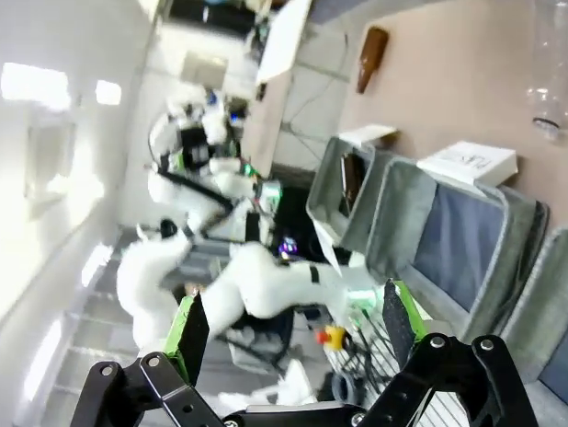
lens-to-pixel <412, 36> distance:
26.0 inches
distance to pixel <136, 148> minus distance to pixel <557, 300>:
186.8 inches
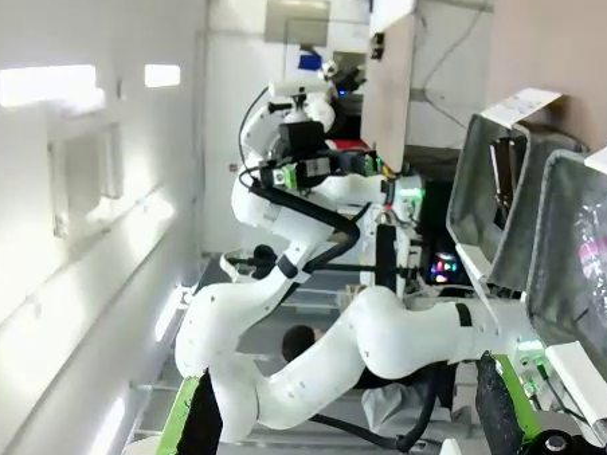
lens-to-pixel <461, 87> distance:
74.7 inches
distance to pixel <70, 57> minus distance to pixel <478, 348>:
63.2 inches
